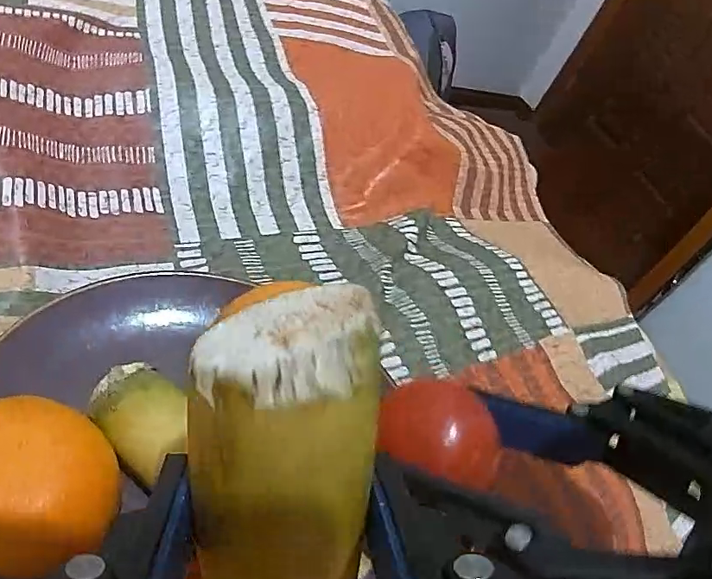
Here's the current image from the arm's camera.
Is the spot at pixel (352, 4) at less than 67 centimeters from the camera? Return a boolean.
true

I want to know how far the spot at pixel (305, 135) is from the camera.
around 33.3 centimeters

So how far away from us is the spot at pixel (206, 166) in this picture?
around 30.2 centimeters

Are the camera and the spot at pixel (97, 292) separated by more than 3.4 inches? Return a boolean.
true

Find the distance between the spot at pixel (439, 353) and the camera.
around 26.7 centimeters

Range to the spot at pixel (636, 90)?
around 170.0 centimeters

